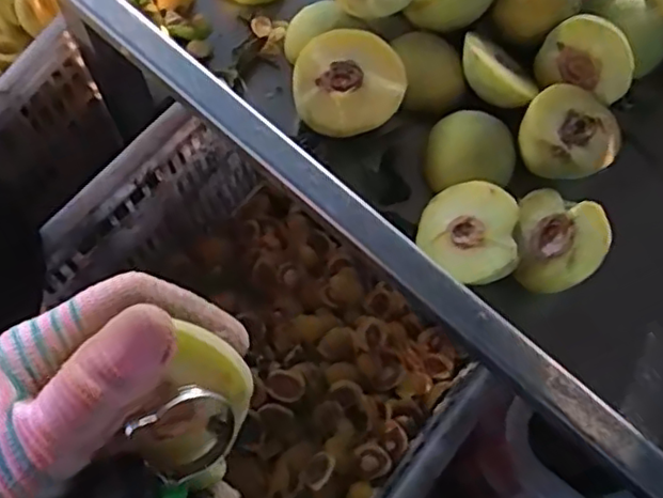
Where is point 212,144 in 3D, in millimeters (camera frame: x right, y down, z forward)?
(-116, -102, 654)

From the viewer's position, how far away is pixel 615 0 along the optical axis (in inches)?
18.03

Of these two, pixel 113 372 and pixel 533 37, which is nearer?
pixel 113 372

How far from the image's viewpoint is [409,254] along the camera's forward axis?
1.191 feet

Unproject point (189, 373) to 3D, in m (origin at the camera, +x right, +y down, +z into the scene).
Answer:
(-0.046, 0.040, 0.218)

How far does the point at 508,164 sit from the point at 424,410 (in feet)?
0.987

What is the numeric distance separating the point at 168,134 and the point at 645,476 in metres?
0.437

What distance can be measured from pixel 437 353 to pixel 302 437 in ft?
0.557

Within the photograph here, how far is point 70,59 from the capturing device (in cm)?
66.3

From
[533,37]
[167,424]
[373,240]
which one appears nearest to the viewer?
[167,424]

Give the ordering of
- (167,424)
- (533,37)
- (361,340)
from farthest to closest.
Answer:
(361,340), (533,37), (167,424)

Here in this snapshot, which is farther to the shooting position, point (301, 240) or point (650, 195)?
point (301, 240)

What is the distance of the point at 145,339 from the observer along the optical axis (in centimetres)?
20.4

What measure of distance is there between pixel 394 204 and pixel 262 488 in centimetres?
29.8

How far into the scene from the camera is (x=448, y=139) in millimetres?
419

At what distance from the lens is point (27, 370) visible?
8.63 inches

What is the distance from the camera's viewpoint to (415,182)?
432 millimetres

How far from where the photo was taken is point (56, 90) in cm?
69.2

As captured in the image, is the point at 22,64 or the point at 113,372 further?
the point at 22,64

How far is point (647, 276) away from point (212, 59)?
0.316m

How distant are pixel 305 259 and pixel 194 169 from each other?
16.9 centimetres

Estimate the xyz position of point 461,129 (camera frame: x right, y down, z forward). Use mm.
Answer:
(81, -74, 418)

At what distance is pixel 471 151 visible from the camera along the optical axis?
16.18 inches
